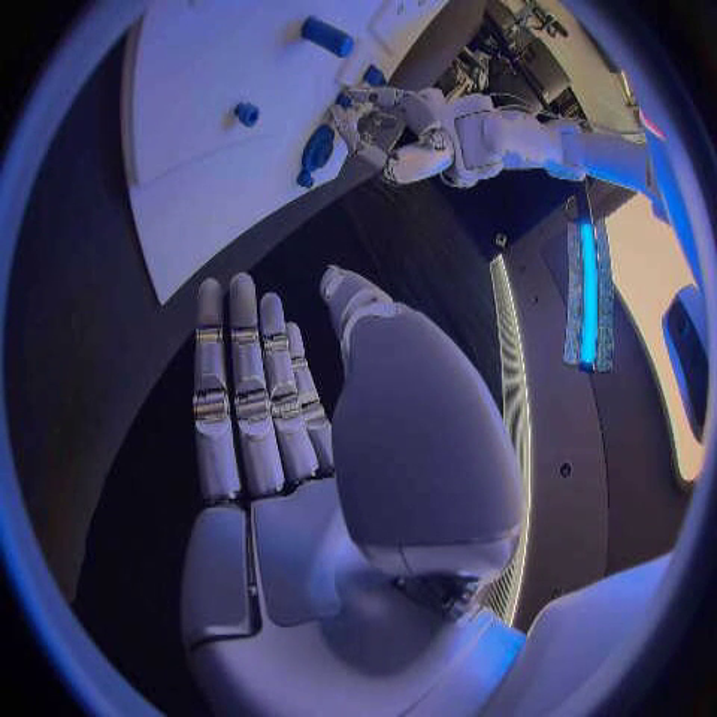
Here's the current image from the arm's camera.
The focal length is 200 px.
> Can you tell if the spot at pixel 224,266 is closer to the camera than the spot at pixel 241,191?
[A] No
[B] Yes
A
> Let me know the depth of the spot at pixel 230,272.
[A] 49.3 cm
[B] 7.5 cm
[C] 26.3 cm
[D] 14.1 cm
C
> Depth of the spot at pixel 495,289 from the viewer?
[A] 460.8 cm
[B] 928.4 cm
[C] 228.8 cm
C
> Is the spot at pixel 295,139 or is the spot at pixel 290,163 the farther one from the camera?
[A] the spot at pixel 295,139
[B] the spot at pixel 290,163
B
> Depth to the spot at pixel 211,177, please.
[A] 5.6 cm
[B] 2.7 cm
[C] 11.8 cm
C
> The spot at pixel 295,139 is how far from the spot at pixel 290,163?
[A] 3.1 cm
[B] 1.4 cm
A
